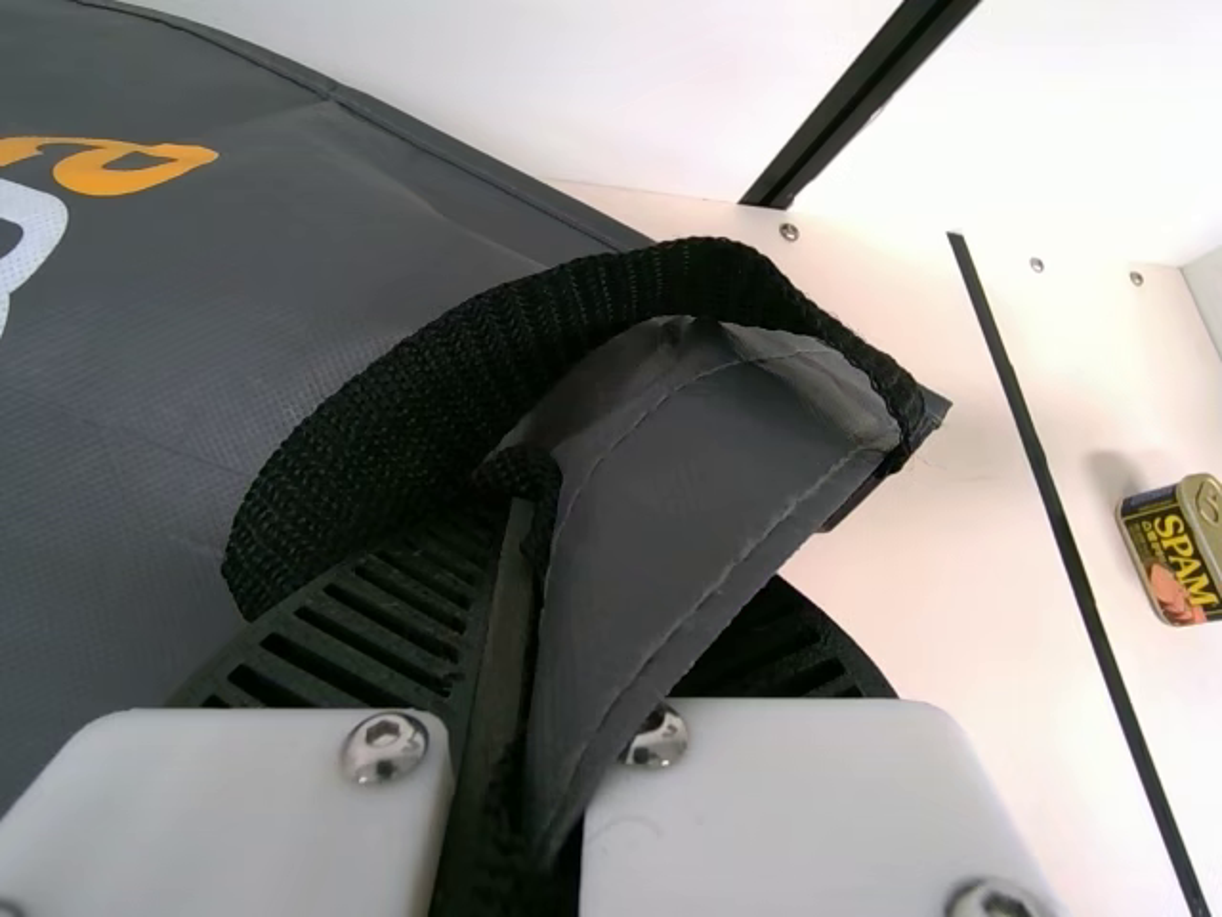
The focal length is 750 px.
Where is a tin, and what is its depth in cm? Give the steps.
Pixel: (1169, 554)
Edge pixels: (1169, 486), (1169, 623)
Size in pixels = 623 − 486 = 137 px
Actual size ≈ 9.2 cm
Distance = focal length × actual size ÷ size in pixels = 750 × 9.2 ÷ 137 = 50.4 cm
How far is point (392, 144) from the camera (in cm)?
37.2
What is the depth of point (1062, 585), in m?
0.47
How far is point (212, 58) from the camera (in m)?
0.34
